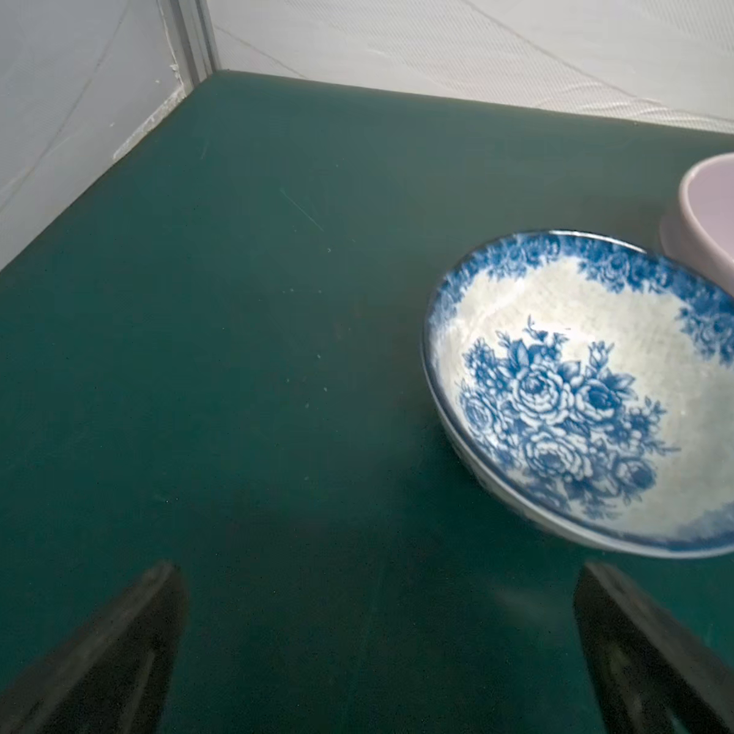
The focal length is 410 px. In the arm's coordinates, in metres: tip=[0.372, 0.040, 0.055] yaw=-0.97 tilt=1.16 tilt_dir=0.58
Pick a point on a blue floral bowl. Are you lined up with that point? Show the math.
Blue floral bowl: pixel (619, 400)
Where the gripper would land if lowered straight down: (379, 624)
Error right in the image ~ 0.095 m
Error up in the image ~ 0.070 m
Image right, in the arm's axes = (cos(yaw), sin(yaw)) = (cos(-0.97), sin(-0.97)) = (0.565, -0.825)
Image up, in the arm's axes = (-sin(yaw), cos(yaw)) = (0.825, 0.565)
Move = error right * image right + error up * image up = 0.095 * (0.565, -0.825) + 0.070 * (0.825, 0.565) = (0.111, -0.039) m
New position = tip + move = (0.372, 0.040) + (0.111, -0.039) = (0.483, 0.001) m
Distance to move = sqrt(0.111**2 + (-0.039)**2) = 0.118 m
Lined up (within 0.02 m)? 0.118 >= 0.02, so no
